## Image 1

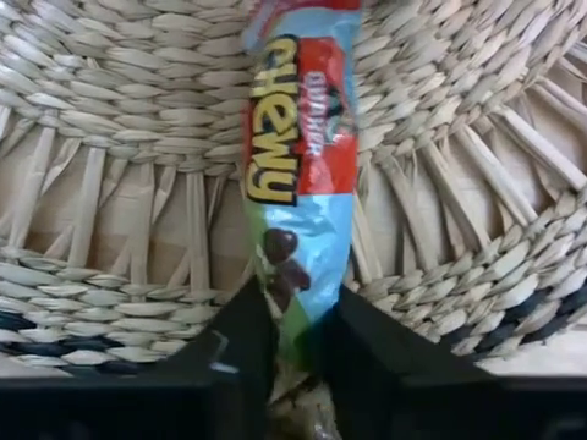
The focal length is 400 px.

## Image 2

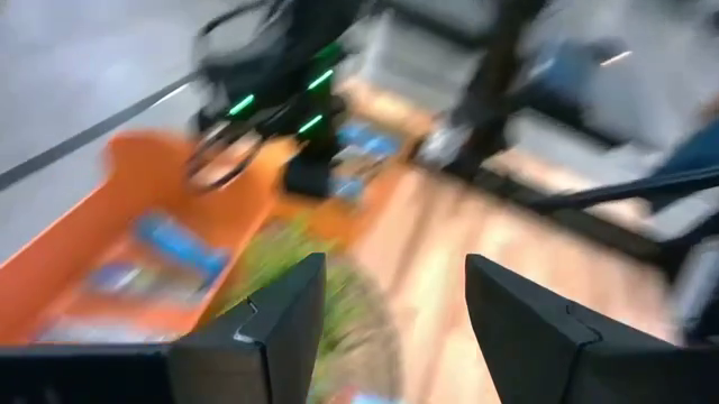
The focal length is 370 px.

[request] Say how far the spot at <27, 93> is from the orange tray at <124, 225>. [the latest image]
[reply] 76.8 inches
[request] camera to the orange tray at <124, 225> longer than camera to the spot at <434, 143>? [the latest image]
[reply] no
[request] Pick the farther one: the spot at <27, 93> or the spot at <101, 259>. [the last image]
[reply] the spot at <27, 93>
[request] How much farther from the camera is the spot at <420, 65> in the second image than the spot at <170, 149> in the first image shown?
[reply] 106.2 inches
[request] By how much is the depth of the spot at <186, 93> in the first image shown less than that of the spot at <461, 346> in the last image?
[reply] 13.0 inches
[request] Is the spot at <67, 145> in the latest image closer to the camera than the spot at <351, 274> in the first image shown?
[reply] no
